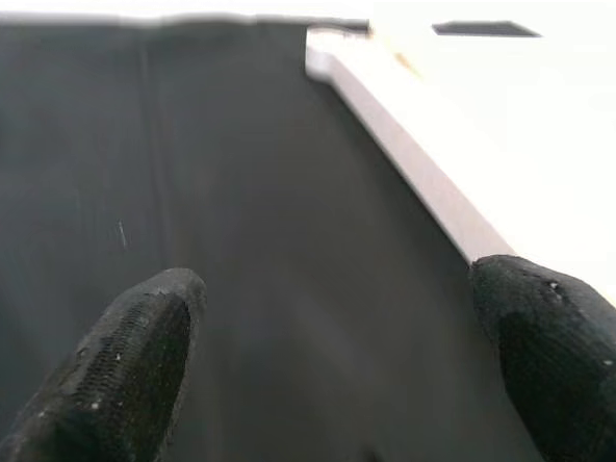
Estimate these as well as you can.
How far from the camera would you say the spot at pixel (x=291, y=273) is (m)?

0.238

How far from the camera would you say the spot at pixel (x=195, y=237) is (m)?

0.250

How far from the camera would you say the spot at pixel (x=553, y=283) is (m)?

0.075

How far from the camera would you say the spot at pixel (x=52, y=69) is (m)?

0.391

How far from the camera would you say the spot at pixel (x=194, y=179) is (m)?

0.289

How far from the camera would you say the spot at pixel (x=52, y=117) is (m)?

0.330

